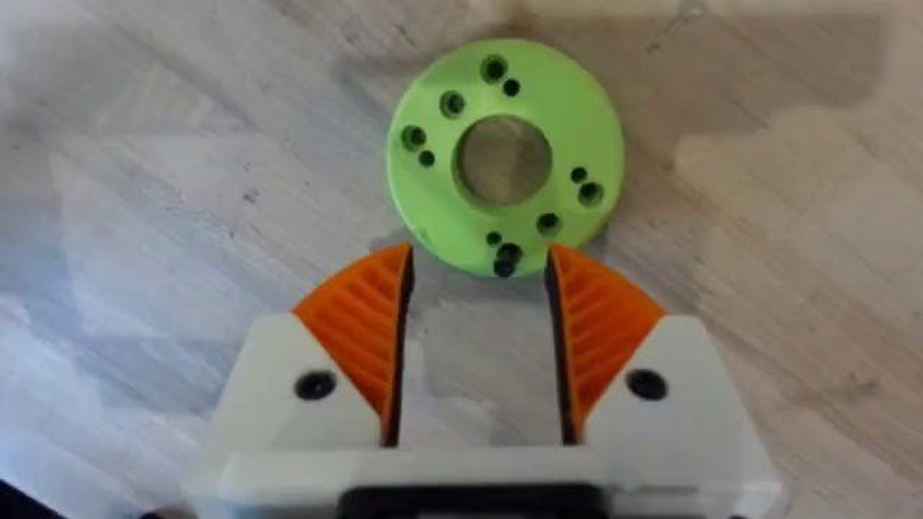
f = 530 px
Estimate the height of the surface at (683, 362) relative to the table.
It's 128 millimeters up.
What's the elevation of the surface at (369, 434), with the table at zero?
It's 150 millimeters up.
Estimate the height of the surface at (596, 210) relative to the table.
It's 18 millimeters up.
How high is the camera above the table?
The camera is at 218 millimeters.
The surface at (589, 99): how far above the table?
It's 18 millimeters up.
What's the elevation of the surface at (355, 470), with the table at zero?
Its height is 159 millimeters.
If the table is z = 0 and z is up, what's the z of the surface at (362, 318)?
Its height is 120 millimeters.
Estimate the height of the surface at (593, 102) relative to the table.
It's 18 millimeters up.
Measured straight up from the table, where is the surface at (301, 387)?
Its height is 140 millimeters.
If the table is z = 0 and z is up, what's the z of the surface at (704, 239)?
Its height is 0 millimeters.
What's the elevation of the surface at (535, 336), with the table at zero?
It's 0 millimeters up.
